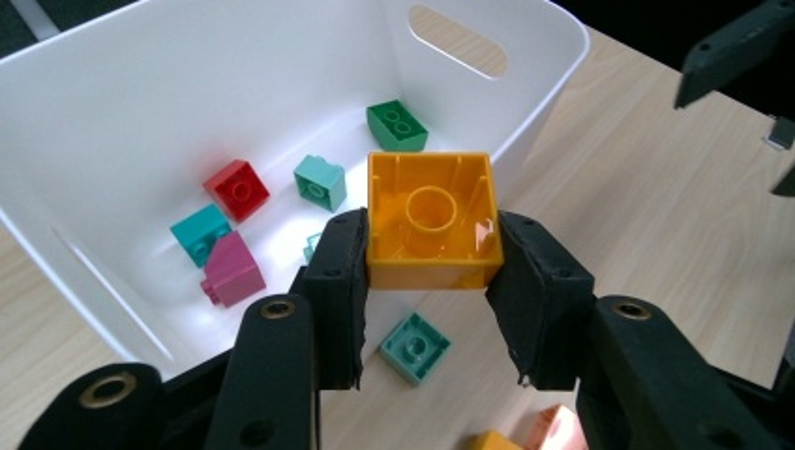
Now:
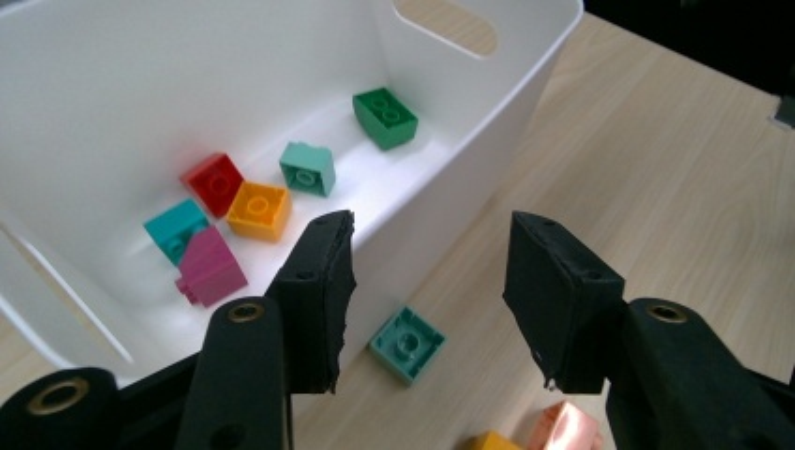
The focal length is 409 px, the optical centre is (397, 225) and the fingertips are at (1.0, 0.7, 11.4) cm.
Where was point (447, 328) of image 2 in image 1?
[453, 333]
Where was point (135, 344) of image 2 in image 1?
[168, 340]
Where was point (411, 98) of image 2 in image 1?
[423, 112]
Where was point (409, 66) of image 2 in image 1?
[422, 81]
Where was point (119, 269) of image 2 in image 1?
[145, 268]
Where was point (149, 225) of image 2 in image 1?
[175, 229]
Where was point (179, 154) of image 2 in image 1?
[201, 161]
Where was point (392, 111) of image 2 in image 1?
[404, 124]
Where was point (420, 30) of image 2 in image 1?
[435, 50]
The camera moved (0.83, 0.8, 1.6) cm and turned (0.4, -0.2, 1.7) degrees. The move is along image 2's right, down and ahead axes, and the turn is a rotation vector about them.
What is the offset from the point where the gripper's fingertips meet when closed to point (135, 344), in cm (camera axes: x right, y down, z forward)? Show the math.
Match in image 1: (168, 340)
Lens distortion: small
Without the rotation = (168, 340) rotated by (-0.4, 0.2, -1.7) degrees = (173, 350)
Shift in x = 173 − 135 = 38 px
Pixels from centre = 173 − 397 = -224 px
Depth = (focal length × move right − pixels from centre × move ahead) / shift = (409 × 0.83 − (-224) × 1.6) / 38 = (339.47 − (-358.4)) / 38 = 697.87 / 38 = 18.4 cm
Right of the camera ≈ -12.0 cm
Down from the camera ≈ 5.4 cm
Offset = (right, down, depth) − fingertips = (-12.0, 5.4, 18.4) − (1.0, 0.7, 11.4) = (-13.0, 4.7, 7.0) cm
Would the fingertips close on that exact spot? no
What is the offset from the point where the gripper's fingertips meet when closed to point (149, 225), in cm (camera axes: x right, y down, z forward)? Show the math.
Match in image 1: (175, 229)
Lens distortion: small
Without the rotation = (175, 229) rotated by (-0.4, 0.2, -1.7) degrees = (177, 238)
Shift in x = 177 − 149 = 28 px
Pixels from centre = 177 − 397 = -220 px
Depth = (focal length × move right − pixels from centre × move ahead) / shift = (409 × 0.83 − (-220) × 1.6) / 28 = (339.47 − (-352)) / 28 = 691.47 / 28 = 24.7 cm
Right of the camera ≈ -15.2 cm
Down from the camera ≈ 0.0 cm
Offset = (right, down, depth) − fingertips = (-15.2, 0.0, 24.7) − (1.0, 0.7, 11.4) = (-16.2, -0.7, 13.3) cm
Would the fingertips close on that exact spot? no
